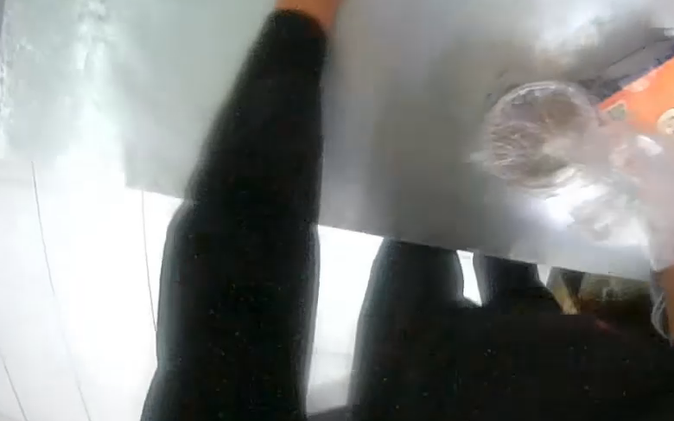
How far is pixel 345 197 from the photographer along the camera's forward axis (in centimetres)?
52.3

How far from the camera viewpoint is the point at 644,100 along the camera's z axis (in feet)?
1.254

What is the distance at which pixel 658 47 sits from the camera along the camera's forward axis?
41.8cm

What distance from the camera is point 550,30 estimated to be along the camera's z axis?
43.3cm

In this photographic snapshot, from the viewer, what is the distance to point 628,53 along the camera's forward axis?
16.96 inches
